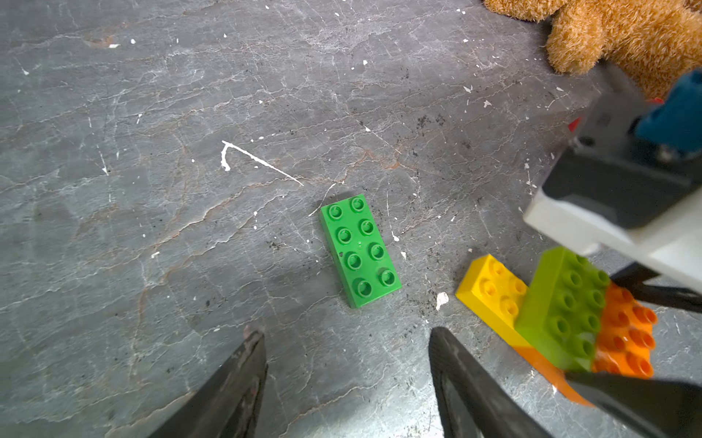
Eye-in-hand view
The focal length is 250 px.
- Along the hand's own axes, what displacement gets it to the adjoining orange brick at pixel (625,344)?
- In the end effector's own frame, reaching the adjoining orange brick at pixel (625,344) takes a move of 6.2in to the right, 1.6in down and 1.2in forward.
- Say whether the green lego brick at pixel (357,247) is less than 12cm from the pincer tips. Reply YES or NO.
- YES
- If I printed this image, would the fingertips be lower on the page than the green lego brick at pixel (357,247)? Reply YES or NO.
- YES.
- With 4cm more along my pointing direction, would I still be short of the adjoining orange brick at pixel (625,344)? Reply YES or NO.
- NO
